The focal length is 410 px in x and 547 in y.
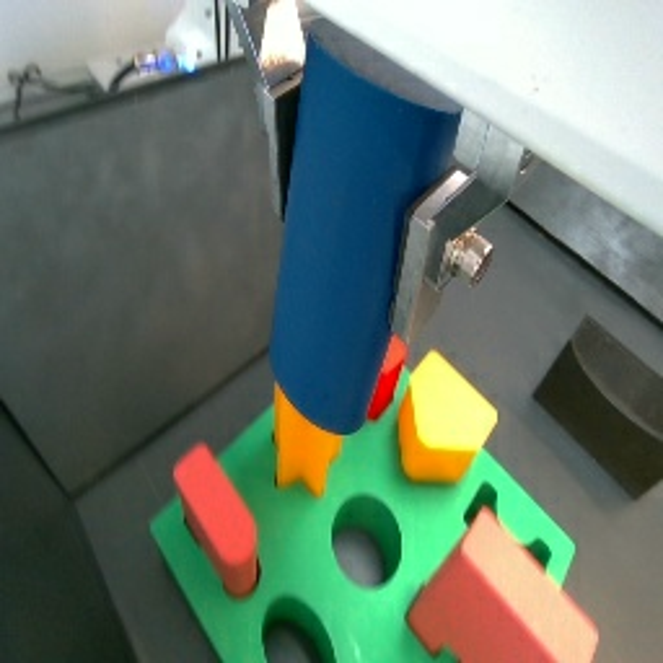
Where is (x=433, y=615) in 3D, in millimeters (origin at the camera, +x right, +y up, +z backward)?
(67, -128, -244)

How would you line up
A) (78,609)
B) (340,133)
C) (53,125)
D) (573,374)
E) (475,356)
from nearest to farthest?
(340,133), (78,609), (53,125), (573,374), (475,356)

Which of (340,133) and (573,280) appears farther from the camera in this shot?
(573,280)

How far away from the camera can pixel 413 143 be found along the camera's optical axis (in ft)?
0.373

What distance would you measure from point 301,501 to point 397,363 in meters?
0.109

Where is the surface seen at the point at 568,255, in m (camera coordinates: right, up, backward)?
(0.361, 0.088, -0.593)

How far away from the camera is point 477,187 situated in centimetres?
11.1

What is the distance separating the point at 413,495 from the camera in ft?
1.050

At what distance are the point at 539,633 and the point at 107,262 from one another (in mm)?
356

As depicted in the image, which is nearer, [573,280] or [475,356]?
[475,356]

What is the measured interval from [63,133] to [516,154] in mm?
350

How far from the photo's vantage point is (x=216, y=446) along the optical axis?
1.231 ft

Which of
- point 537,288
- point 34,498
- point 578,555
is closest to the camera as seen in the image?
point 34,498

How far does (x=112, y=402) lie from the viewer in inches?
13.73

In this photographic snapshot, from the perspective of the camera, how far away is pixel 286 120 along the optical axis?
144 millimetres

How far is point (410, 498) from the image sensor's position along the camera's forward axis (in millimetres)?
319

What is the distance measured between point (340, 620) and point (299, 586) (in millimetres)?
32

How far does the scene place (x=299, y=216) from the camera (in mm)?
138

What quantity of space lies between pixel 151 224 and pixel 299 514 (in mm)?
228

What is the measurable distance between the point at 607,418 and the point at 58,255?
506mm

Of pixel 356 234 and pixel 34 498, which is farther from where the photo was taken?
pixel 34 498

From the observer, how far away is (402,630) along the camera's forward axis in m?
0.271

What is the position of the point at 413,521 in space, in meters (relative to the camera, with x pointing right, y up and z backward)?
(0.068, -0.108, -0.310)
